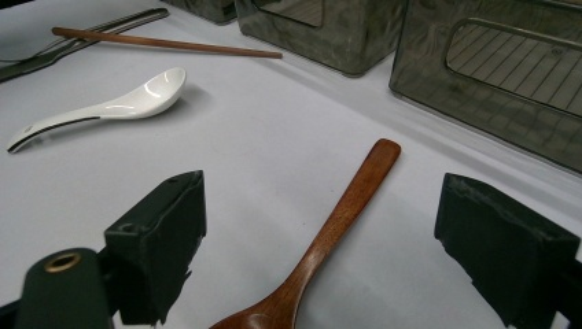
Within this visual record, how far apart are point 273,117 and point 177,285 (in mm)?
154

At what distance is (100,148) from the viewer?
0.679ft

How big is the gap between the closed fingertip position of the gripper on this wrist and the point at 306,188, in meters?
0.06

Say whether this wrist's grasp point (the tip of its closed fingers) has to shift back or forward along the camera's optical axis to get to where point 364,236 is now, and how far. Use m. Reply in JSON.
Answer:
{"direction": "forward", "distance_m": 0.034}

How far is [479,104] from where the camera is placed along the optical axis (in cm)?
17.5

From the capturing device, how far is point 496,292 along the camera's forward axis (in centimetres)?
7.3

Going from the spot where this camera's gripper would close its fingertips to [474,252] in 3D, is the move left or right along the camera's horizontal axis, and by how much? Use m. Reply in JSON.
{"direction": "right", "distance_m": 0.041}

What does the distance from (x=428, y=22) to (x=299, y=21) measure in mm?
108

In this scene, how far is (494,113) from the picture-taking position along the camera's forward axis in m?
0.17

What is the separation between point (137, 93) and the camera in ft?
0.74

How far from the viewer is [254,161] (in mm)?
186

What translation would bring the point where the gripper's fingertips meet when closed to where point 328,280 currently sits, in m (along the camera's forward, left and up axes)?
(0.021, -0.008, -0.045)

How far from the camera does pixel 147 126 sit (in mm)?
219

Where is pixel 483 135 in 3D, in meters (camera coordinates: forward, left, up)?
(0.183, -0.119, 0.018)

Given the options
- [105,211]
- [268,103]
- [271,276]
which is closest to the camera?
[271,276]

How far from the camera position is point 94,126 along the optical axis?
0.22 meters

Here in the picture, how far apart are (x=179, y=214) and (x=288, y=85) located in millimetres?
181

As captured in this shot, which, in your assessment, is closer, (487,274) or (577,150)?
(487,274)

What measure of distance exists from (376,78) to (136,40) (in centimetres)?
24.2

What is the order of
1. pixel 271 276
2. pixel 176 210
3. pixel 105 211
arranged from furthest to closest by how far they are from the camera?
pixel 105 211, pixel 271 276, pixel 176 210

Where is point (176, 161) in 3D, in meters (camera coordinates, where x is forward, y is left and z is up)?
(0.192, 0.074, 0.002)

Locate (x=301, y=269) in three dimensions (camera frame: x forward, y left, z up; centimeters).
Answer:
(12.9, -0.5, -4.5)

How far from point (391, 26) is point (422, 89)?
6.9 centimetres

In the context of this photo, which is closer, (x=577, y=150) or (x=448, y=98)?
(x=577, y=150)

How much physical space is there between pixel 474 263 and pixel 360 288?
6.0cm

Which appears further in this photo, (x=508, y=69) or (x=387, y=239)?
(x=508, y=69)

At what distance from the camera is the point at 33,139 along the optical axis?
22.1 centimetres
